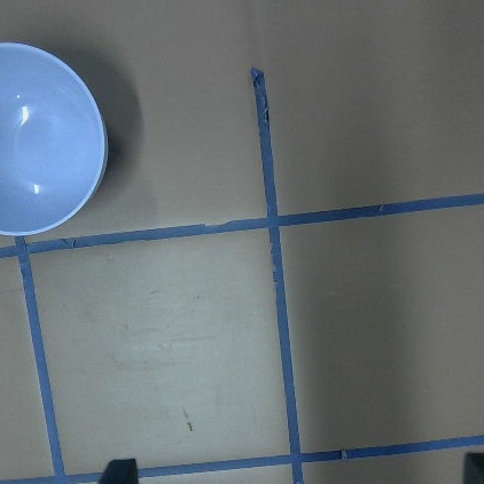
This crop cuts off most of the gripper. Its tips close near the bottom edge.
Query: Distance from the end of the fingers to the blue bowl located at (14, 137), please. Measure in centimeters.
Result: 43.4
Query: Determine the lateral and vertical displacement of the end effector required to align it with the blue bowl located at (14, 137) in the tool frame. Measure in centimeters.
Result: 23.2 left; 14.7 up
